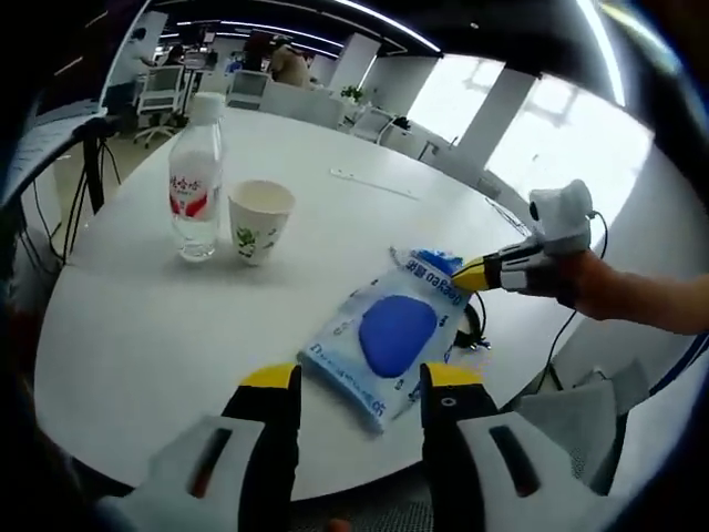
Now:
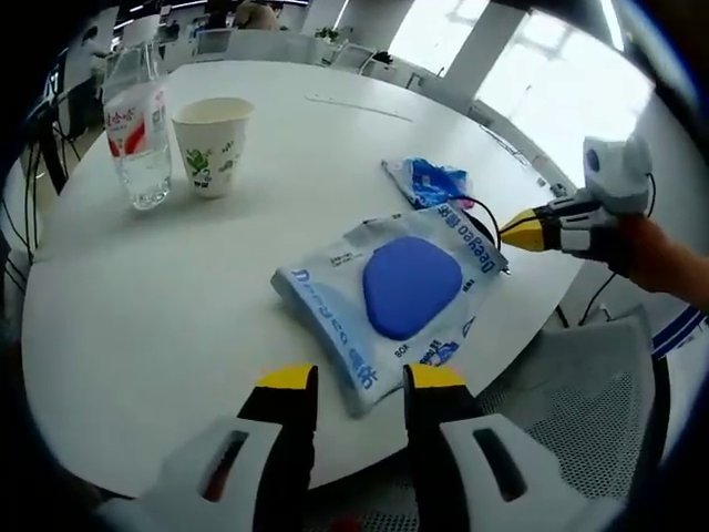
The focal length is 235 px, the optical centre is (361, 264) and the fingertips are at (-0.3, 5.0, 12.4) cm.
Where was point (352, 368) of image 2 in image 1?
[367, 404]
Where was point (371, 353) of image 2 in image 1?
[377, 391]
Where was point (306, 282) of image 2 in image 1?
[323, 351]
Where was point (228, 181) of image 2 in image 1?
[267, 255]
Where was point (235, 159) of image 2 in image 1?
[275, 241]
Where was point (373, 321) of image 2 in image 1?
[372, 366]
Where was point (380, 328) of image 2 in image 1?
[378, 371]
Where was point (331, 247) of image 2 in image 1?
[332, 320]
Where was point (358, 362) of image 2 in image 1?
[370, 400]
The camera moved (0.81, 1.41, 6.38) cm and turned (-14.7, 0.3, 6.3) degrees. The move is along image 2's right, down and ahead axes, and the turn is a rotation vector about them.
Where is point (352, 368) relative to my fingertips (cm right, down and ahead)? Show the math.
Same point in image 1: (367, 404)
Lens distortion: too large to triangulate
Depth by eye ≈ 13.6 cm
Right of the camera ≈ -0.6 cm
Down from the camera ≈ 6.5 cm
Offset = (right, down, depth) - fingertips = (-0.6, 6.5, 13.6) - (-0.3, 5.0, 12.4) = (-0.3, 1.5, 1.2) cm
Between the fingers? maybe
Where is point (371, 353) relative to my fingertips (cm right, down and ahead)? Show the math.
Same point in image 1: (377, 391)
Lens distortion: too large to triangulate
Depth by eye ≈ 14.8 cm
Right of the camera ≈ 0.7 cm
Down from the camera ≈ 5.8 cm
Offset = (right, down, depth) - fingertips = (0.7, 5.8, 14.8) - (-0.3, 5.0, 12.4) = (1.0, 0.8, 2.4) cm
Between the fingers? no
